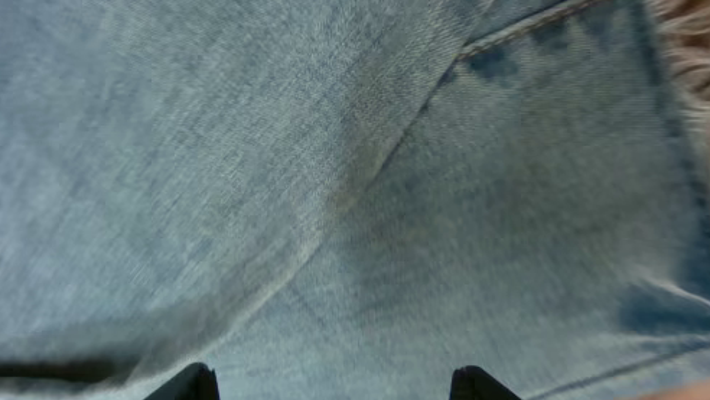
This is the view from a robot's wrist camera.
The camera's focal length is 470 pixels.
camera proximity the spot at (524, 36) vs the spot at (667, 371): the spot at (524, 36)
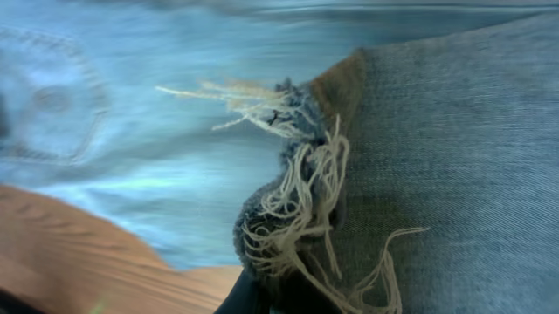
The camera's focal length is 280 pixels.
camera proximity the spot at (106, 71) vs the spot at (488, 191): the spot at (488, 191)
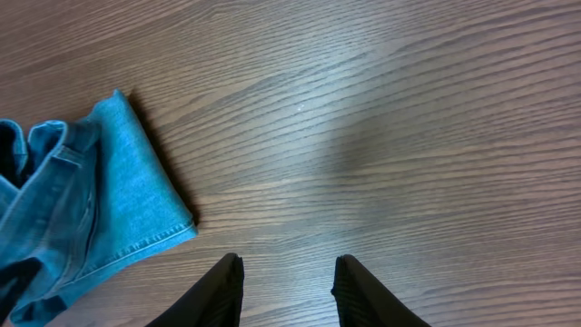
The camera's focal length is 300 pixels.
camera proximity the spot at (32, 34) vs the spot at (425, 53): the spot at (425, 53)
